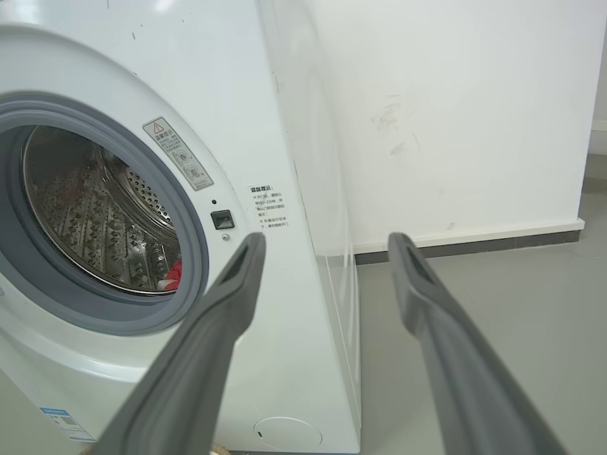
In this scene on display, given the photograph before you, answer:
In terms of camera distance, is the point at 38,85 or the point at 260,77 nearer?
the point at 260,77

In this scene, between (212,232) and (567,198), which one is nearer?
(212,232)

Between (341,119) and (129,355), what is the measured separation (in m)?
0.73

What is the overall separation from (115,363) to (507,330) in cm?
80.4

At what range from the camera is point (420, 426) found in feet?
1.86

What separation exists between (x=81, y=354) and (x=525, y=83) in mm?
1112

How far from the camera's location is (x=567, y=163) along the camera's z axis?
0.80 metres

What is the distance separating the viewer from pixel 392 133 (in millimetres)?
854

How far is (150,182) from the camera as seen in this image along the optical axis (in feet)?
1.16

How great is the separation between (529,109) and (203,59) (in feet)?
2.78

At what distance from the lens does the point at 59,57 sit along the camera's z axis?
11.91 inches

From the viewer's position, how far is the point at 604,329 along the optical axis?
627mm

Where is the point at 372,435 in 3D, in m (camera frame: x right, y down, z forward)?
(0.130, 0.392, 0.575)

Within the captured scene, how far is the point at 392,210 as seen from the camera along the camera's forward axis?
3.137 ft

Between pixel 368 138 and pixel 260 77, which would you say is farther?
pixel 368 138

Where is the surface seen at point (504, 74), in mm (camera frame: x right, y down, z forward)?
(504, -386, 738)

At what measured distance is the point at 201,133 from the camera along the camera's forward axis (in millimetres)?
298
